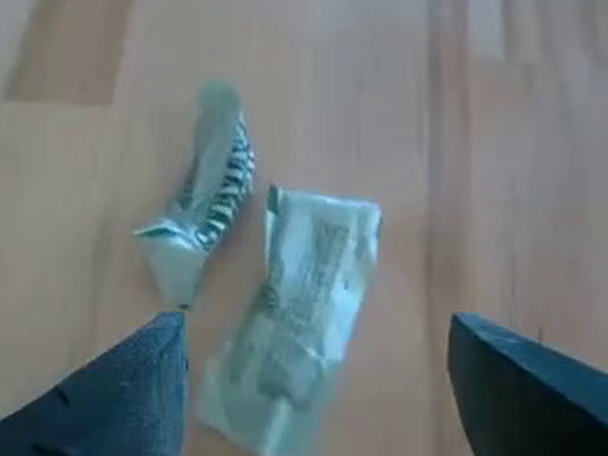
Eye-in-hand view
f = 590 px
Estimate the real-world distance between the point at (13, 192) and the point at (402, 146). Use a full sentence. The 3D distance between the point at (13, 192) and the point at (402, 146) comes to 10.0 cm.
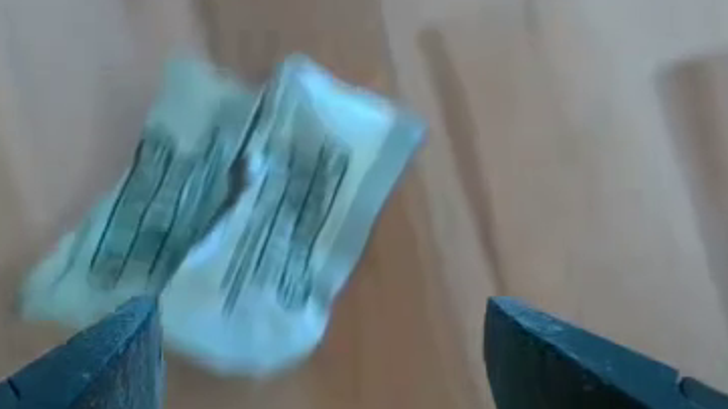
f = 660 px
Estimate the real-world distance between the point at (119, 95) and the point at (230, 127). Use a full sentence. The 3D distance between the point at (119, 95) and the point at (230, 127) comes to 2.4 cm.
